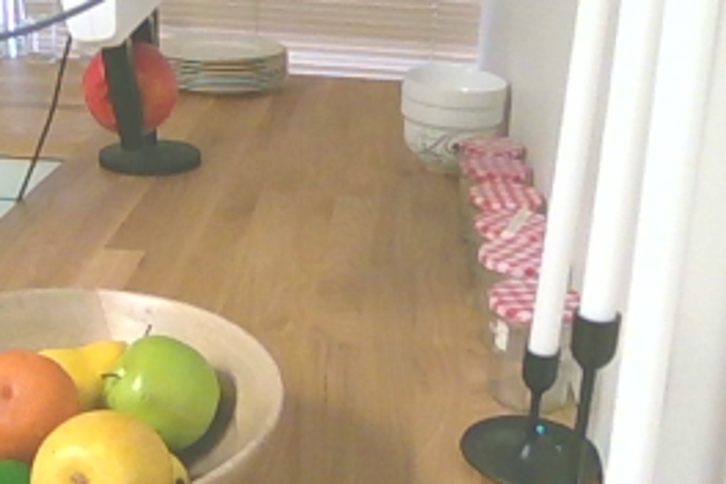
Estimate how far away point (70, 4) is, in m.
0.778
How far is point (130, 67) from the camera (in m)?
0.845
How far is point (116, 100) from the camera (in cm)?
86.2
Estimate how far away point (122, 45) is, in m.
0.833
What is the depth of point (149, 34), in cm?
91.2
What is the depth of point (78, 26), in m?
0.782
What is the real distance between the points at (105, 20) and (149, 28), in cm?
13.3
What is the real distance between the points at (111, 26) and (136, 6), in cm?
6.3
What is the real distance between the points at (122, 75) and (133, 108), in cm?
3.0
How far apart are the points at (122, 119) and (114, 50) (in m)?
0.061
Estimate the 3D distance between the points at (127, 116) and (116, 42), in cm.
6.6
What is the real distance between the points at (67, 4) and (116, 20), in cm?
3.7
